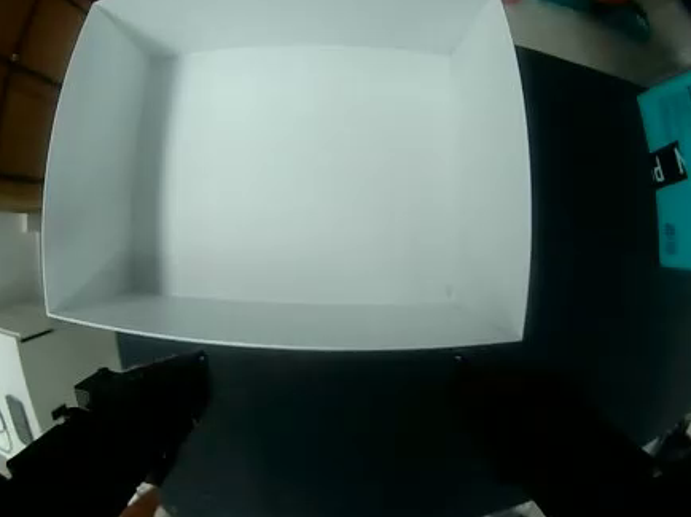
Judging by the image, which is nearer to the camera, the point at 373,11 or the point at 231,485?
the point at 373,11

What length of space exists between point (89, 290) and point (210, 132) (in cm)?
21.0

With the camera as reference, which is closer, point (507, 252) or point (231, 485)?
point (507, 252)

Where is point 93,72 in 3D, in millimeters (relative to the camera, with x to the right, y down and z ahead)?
(-237, -173, 213)

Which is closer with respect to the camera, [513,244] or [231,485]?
[513,244]

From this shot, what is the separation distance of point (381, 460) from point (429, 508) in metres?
0.133

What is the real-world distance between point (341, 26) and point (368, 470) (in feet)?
1.680

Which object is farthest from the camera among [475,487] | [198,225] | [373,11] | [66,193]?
[475,487]

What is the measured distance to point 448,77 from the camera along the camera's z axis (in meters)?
0.335

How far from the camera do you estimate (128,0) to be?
7.50 inches

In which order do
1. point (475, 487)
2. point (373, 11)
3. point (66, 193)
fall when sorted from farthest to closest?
point (475, 487)
point (373, 11)
point (66, 193)

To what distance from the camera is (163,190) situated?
327mm

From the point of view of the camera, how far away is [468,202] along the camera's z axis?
314mm

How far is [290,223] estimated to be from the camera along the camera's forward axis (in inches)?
13.30

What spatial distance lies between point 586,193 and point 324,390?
16.15 inches

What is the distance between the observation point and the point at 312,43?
0.320 metres

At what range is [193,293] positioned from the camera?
33.7 centimetres

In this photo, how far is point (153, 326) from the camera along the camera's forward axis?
0.731 ft

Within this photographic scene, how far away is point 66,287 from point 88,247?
49mm

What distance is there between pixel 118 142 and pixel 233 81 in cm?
14.5

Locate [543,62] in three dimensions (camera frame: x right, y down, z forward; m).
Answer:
(0.276, -0.260, 0.342)

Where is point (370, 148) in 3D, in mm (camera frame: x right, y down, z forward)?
(26, -114, 337)

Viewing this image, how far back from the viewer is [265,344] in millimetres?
214
